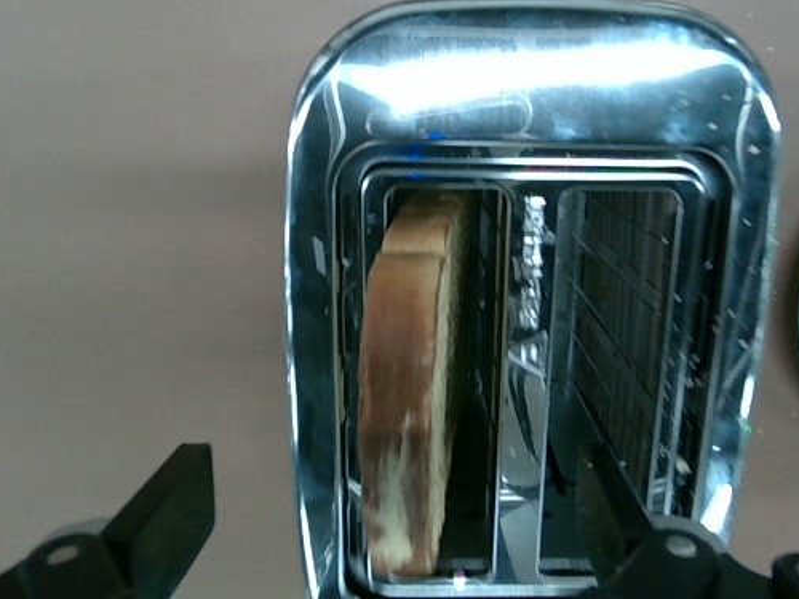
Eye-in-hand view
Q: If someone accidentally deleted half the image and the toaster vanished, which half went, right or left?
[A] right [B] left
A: [A] right
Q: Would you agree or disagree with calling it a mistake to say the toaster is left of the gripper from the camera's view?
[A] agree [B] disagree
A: [A] agree
